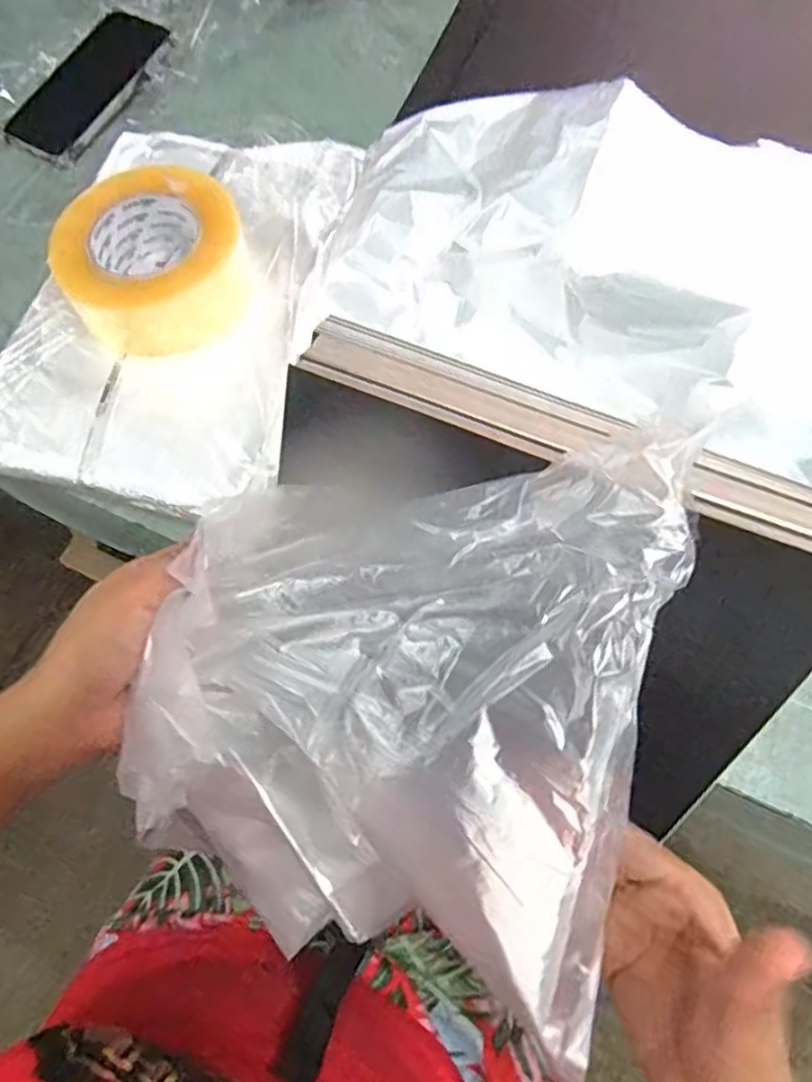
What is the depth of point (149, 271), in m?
0.47
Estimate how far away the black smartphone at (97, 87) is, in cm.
62.5
